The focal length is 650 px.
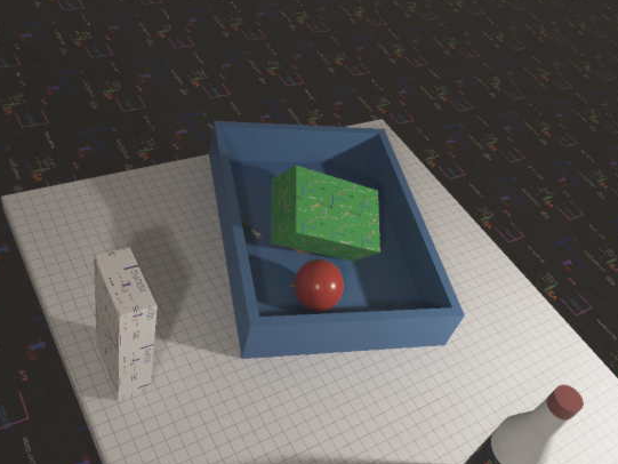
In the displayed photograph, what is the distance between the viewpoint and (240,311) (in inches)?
33.69

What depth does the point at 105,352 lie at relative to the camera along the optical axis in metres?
0.774

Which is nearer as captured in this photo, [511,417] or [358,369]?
[511,417]

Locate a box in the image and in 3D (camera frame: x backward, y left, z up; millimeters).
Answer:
(125,321), at (-663, 188, -92)

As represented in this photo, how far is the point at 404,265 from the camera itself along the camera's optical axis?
1.027 meters

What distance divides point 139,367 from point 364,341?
0.998 feet

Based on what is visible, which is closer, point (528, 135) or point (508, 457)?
point (508, 457)

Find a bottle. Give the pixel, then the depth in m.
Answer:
[514, 452], 0.678 m

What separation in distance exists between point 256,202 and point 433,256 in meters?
0.298

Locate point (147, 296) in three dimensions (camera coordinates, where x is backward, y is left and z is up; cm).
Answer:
(-67.6, 16.8, -6.7)

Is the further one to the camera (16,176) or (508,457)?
(16,176)

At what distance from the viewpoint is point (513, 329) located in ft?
3.245

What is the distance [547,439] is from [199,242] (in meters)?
0.550

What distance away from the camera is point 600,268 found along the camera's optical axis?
2163 mm

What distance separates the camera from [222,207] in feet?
3.232

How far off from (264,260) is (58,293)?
0.290 metres

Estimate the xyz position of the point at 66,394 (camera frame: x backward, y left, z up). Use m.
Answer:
(-1.465, 0.547, -0.368)

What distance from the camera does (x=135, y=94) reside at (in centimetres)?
224.8

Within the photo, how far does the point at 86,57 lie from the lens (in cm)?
232.7
